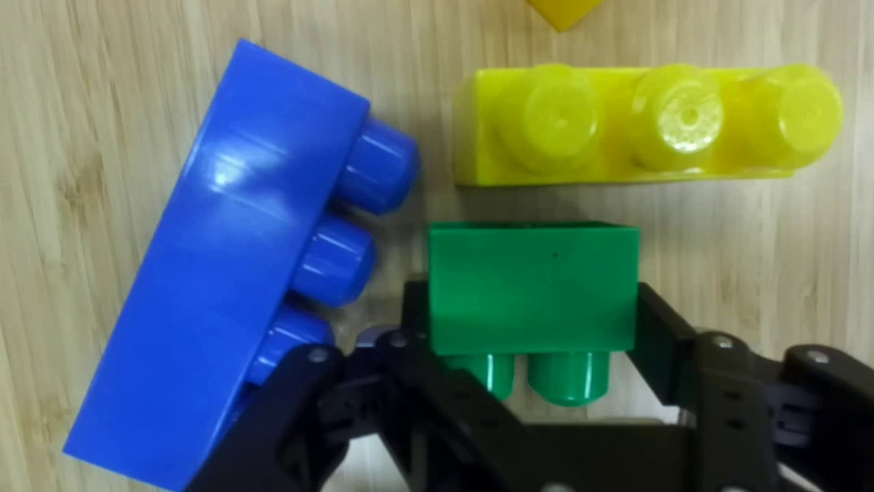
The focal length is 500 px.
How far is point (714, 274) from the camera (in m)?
0.186
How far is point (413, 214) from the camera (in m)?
0.174
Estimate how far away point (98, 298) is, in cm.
16.8
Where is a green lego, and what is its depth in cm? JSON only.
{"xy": [532, 282], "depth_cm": 14.1}
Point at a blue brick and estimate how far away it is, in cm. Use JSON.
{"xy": [292, 149], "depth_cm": 13.7}
